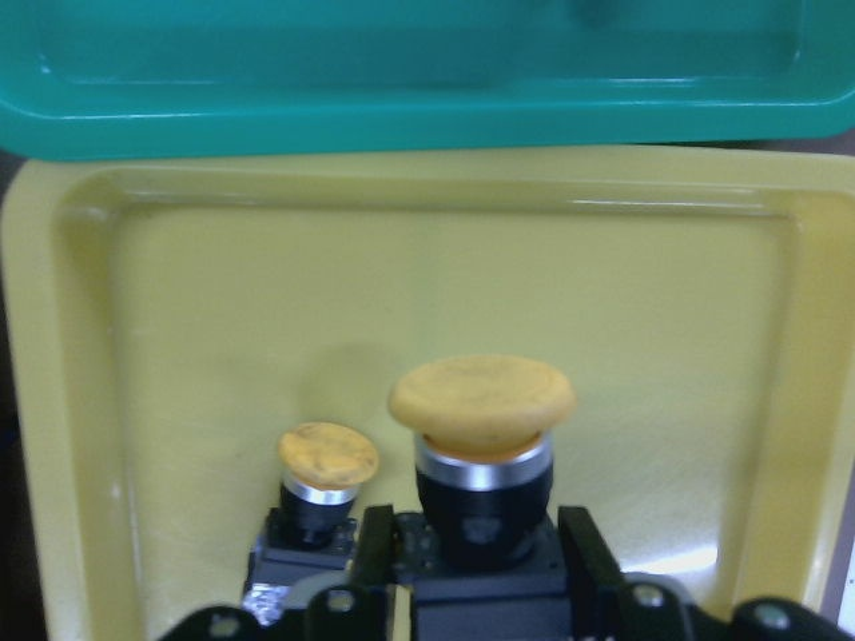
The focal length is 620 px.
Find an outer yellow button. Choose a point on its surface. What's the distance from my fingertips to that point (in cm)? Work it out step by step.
Where the fingertips would meet: pixel (477, 548), depth ≈ 16.0 cm
Outer yellow button: pixel (482, 406), depth ≈ 13.5 cm
Ahead = object depth - fingertip depth = 13.5 - 16.0 = -2.5 cm
Right of the fingertips ≈ 0.0 cm
Down from the fingertips ≈ -4.0 cm
Total distance = sqrt(ahead^2 + right^2 + down^2) = sqrt((-2.5)^2 + 0.0^2 + (-4.0)^2) = 4.7 cm
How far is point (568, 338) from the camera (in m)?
0.26
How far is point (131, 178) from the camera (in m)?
0.20
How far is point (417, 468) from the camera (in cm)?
14.2
